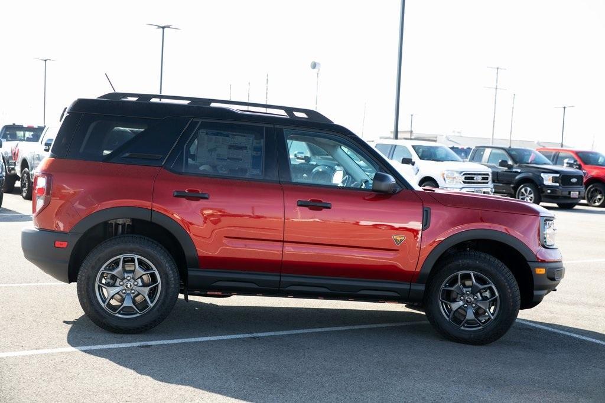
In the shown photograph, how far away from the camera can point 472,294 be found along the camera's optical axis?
6.24 meters

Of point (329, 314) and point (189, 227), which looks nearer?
point (189, 227)

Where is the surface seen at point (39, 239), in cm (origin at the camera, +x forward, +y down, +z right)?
(604, 31, -217)

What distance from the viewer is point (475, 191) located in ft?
62.7

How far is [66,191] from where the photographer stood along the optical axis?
601 cm

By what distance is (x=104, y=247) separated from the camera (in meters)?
5.97

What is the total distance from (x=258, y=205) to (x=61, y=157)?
1.70 metres

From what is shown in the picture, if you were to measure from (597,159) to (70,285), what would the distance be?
69.7 ft

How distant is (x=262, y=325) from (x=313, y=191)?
1.39 meters

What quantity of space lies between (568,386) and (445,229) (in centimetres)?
162

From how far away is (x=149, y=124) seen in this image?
6.23 meters

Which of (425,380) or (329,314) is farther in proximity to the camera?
(329,314)

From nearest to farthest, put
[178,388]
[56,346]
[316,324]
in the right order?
1. [178,388]
2. [56,346]
3. [316,324]

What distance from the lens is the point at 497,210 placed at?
623 centimetres

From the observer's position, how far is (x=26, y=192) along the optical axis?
18688mm

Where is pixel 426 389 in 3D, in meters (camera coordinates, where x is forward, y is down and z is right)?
(4.88, 1.25, 0.82)

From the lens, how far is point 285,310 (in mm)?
7285

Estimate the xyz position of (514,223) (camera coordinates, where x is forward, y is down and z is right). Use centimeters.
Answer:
(622, 19, 180)

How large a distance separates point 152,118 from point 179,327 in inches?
71.7

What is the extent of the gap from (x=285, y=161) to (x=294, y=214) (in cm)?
48

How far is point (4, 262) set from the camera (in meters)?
9.21

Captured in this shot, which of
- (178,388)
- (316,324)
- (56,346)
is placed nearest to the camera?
(178,388)
